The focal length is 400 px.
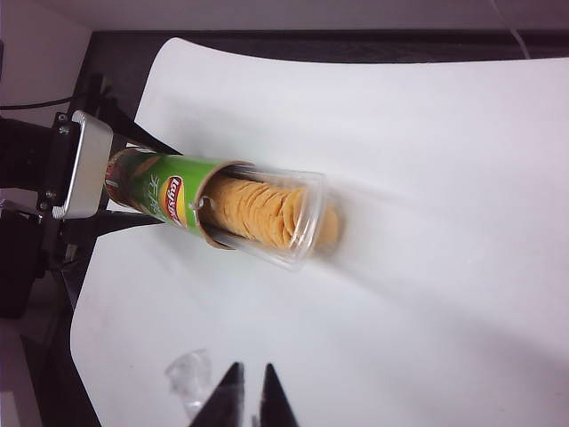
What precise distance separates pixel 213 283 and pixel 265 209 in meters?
0.142

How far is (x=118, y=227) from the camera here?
378mm

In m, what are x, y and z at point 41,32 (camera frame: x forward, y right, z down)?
(2.531, -1.554, -1.125)

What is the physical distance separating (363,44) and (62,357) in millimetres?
2420

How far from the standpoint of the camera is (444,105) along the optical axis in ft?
0.813

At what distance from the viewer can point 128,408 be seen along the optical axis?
43.3 centimetres

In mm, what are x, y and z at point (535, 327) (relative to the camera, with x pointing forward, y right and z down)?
(192, 116, 54)

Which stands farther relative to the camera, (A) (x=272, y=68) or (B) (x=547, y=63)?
(A) (x=272, y=68)

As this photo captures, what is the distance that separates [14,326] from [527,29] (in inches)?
114.04

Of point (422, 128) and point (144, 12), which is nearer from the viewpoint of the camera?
point (422, 128)

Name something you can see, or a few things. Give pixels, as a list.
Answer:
- small clear scrap (188, 378)

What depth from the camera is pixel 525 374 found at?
0.190 meters

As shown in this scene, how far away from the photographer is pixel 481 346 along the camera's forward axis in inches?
8.11

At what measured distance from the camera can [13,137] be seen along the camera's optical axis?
321mm

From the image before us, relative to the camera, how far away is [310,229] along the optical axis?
9.83 inches

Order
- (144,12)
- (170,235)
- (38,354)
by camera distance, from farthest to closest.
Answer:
(38,354) > (144,12) > (170,235)

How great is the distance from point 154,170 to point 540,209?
0.926ft

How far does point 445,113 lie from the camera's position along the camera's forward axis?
0.246 m
